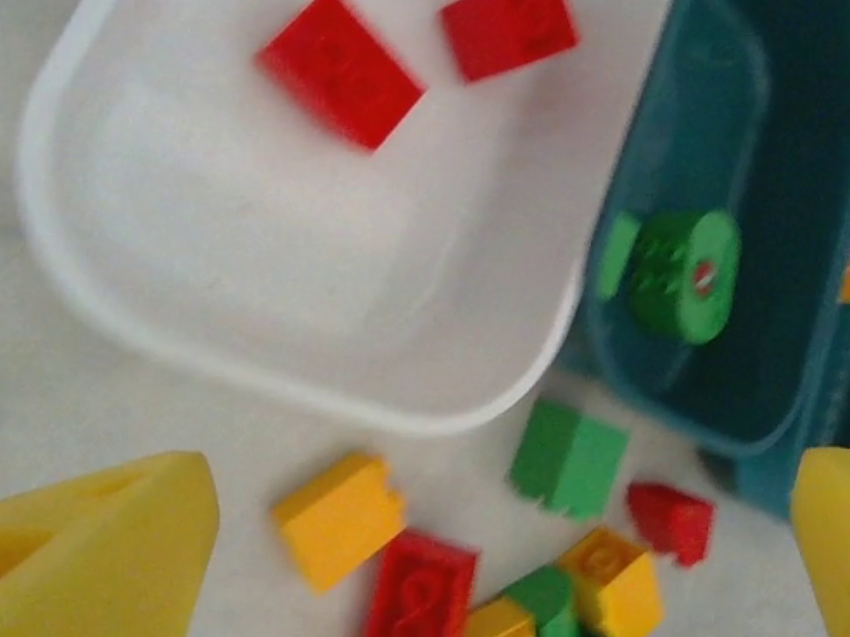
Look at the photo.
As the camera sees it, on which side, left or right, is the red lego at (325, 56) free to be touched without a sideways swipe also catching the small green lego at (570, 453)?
Left.

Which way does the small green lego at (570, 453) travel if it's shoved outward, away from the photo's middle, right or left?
Right.

